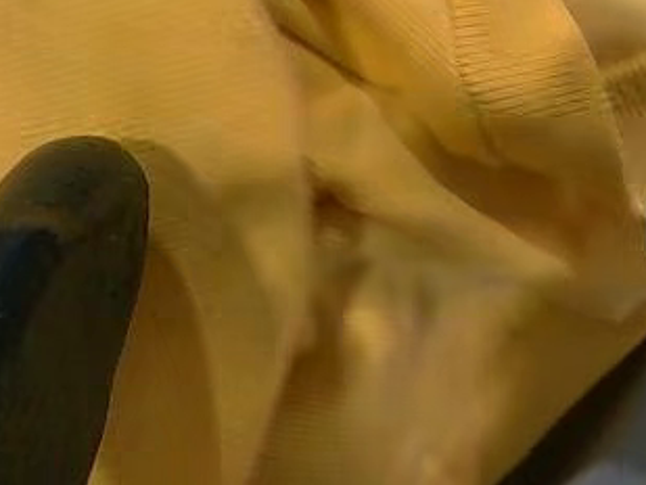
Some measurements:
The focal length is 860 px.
**What depth would a depth sensor at the camera report for the yellow garment located at (x=316, y=67)?**
13.8 cm

**For this image, determine the depth of the spot at pixel (x=239, y=333).**
11.3 cm

**Could you figure out which of the spot at pixel (x=316, y=7) and the spot at pixel (x=216, y=159) is farther away?**
the spot at pixel (x=316, y=7)

**Determine whether the spot at pixel (x=195, y=396) is positioned at a distance of less than 5 cm from the camera.**
no

**Say the depth of the spot at pixel (x=454, y=333).**
14.7 cm

**How distant is the yellow garment located at (x=316, y=67) from the spot at pixel (x=316, y=7)?**
1.0 cm

